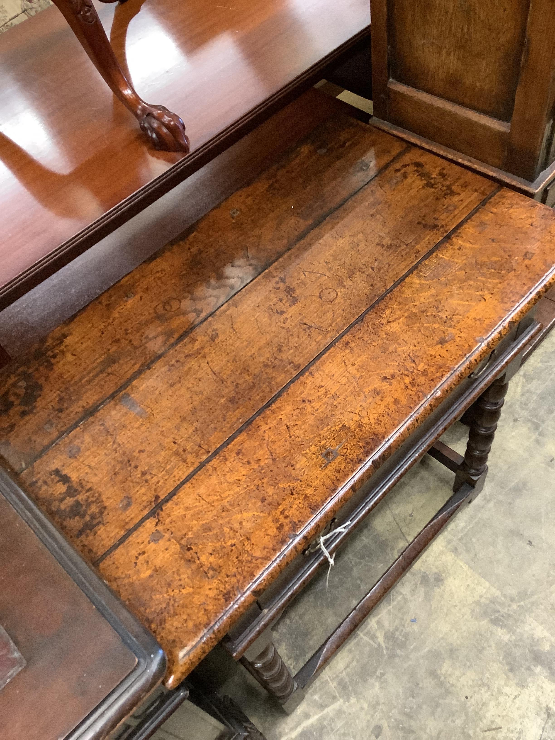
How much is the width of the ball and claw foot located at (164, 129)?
Just about 57 mm.

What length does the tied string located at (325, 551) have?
I'd guess 93 mm.

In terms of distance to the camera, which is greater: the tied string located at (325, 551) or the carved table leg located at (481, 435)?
That's the carved table leg.

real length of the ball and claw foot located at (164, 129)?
Around 92 mm long.

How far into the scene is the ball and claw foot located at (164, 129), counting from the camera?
1126 mm, roughly.

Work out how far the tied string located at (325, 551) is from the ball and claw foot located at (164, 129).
I get 656 mm.

